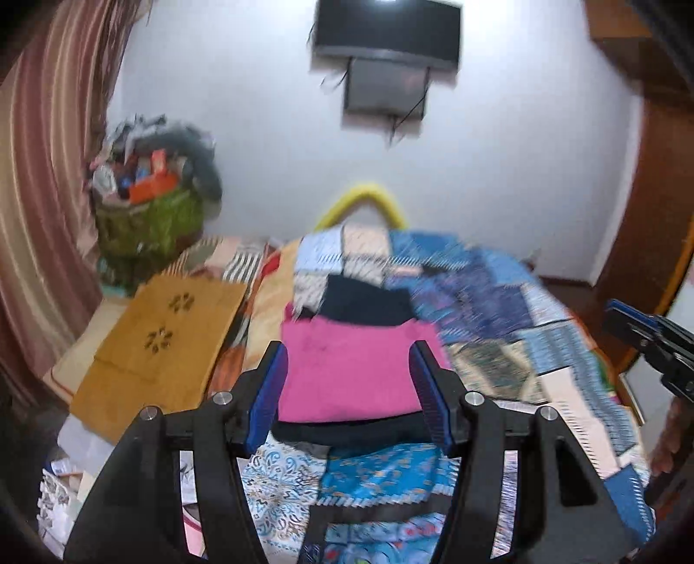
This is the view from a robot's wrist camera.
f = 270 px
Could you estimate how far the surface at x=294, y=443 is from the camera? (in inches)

Maybe 13.6 inches.

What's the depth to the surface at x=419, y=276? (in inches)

Looks like 27.7 inches.

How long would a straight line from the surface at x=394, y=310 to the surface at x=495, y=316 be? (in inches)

That's roughly 12.4 inches.

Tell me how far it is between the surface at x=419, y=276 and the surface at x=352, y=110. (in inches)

Close to 37.5 inches.

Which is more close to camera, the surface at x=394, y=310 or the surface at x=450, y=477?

It's the surface at x=450, y=477.

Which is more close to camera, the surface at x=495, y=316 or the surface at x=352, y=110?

It's the surface at x=495, y=316.

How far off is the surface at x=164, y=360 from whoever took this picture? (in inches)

17.8 inches, roughly.

